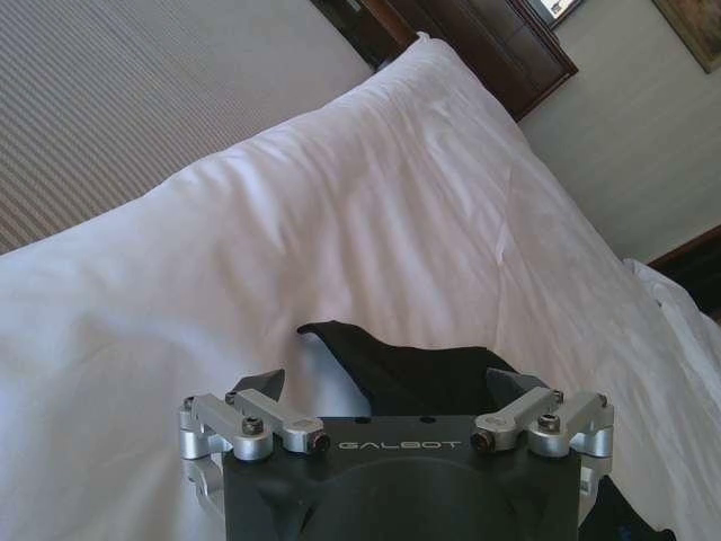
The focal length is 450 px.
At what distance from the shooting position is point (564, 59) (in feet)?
8.190

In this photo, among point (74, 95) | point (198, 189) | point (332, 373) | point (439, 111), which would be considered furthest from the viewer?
point (439, 111)

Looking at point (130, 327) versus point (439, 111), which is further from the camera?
point (439, 111)

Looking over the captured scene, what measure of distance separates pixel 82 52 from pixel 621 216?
3.551m

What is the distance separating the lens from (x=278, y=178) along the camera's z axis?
1.215 ft

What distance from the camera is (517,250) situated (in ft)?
2.166

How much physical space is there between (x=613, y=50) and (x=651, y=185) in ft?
3.168

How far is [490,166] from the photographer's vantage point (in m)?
0.834

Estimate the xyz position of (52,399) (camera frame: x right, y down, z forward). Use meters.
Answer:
(-0.122, 0.048, 0.172)

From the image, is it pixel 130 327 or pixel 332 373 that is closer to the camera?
pixel 130 327

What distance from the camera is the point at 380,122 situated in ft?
1.998

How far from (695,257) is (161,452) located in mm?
3829

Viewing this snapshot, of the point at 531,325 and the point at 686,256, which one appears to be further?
the point at 686,256

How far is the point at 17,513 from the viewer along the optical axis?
149 mm

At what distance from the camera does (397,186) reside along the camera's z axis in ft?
1.688

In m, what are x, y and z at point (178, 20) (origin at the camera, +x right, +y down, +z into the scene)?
(-0.303, -0.419, 0.722)

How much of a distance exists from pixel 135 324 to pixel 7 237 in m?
0.247

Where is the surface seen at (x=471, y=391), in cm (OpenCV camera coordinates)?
(8.7, 9.3, 35.6)

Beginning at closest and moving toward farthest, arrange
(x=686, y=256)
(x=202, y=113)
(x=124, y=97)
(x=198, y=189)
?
(x=198, y=189), (x=124, y=97), (x=202, y=113), (x=686, y=256)

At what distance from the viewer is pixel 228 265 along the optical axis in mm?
271

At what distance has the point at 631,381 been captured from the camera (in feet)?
2.327

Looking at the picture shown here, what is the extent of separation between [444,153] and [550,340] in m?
0.346

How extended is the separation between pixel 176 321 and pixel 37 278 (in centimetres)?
6.3
